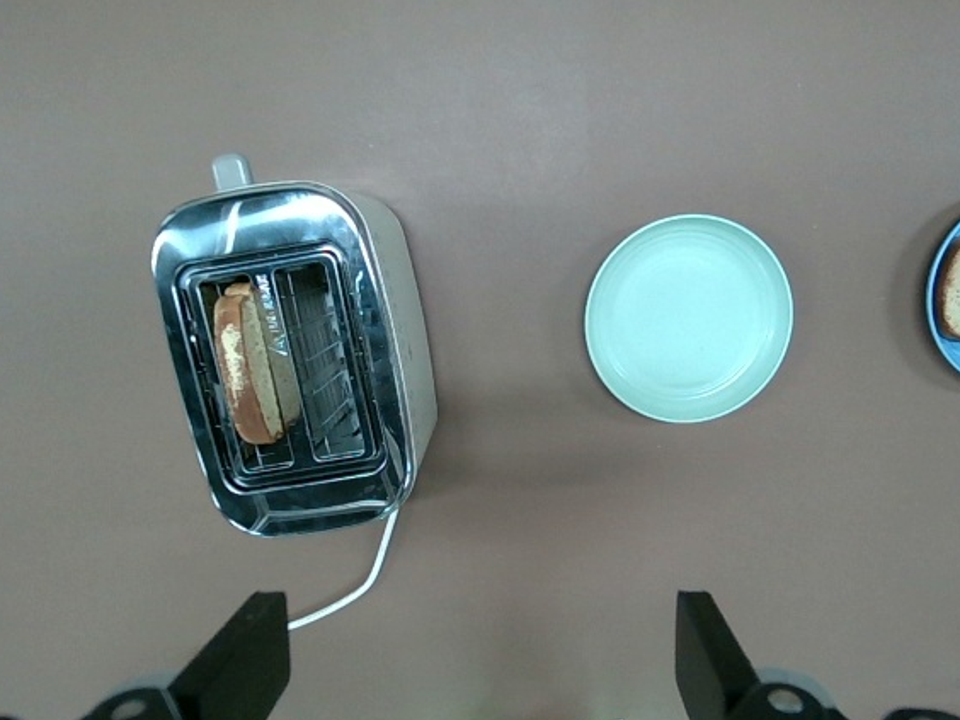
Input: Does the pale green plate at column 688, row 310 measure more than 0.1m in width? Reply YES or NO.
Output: YES
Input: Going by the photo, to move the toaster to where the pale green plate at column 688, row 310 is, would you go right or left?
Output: right
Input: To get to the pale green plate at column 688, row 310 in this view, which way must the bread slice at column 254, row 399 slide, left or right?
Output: right
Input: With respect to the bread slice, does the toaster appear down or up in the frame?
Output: up
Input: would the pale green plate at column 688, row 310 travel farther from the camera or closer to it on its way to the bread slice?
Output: closer
